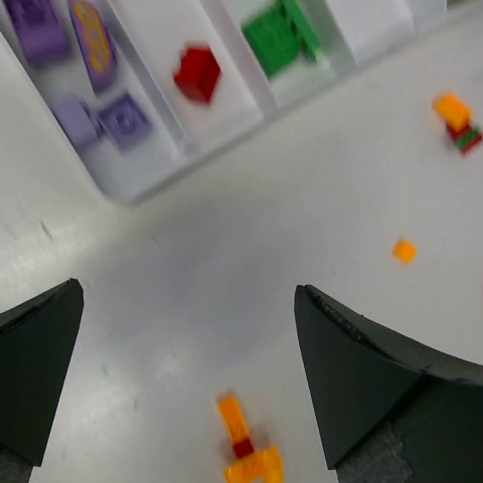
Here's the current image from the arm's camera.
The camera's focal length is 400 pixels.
With the purple lego at column 96, row 44 as reference, answer right or left: where is the green brick at column 275, row 44 in the image?
right

Suppose the gripper extends 200 millimetres forward. Do the fingertips end up short of the point level with the green brick at column 275, row 44?
yes

